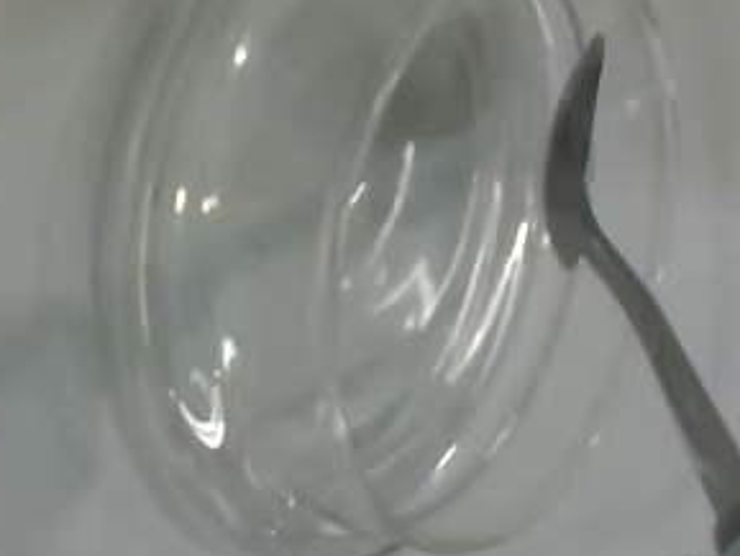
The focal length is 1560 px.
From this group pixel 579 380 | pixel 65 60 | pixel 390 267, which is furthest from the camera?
pixel 579 380

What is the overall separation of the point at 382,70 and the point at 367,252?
0.078 ft

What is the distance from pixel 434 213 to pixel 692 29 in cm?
7.7

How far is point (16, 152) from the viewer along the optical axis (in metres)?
0.159

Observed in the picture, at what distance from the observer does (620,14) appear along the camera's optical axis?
0.252 meters

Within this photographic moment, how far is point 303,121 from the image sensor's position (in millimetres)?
194

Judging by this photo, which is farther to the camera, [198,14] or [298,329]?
[298,329]

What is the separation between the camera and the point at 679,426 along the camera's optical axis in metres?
0.299

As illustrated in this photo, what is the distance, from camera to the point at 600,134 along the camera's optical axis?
0.254 m

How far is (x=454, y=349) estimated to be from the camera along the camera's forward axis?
23.1cm

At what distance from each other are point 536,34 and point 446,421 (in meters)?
0.058

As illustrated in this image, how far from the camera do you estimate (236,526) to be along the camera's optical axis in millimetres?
199

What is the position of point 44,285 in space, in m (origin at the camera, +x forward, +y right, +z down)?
(0.166, -0.035, 0.001)

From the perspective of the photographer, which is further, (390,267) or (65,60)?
(390,267)

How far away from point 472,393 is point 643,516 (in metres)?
0.072

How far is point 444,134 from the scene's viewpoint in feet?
0.709

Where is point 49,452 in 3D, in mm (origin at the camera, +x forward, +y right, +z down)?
(171, -35, 19)

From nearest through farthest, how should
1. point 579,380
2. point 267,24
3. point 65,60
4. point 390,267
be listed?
point 65,60 → point 267,24 → point 390,267 → point 579,380

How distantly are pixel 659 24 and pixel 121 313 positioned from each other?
0.405ft

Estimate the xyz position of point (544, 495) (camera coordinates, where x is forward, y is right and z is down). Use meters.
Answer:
(0.263, 0.029, 0.036)

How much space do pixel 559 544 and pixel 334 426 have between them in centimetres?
7.5

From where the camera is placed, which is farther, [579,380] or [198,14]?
[579,380]

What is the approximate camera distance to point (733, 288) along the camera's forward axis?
0.305 meters
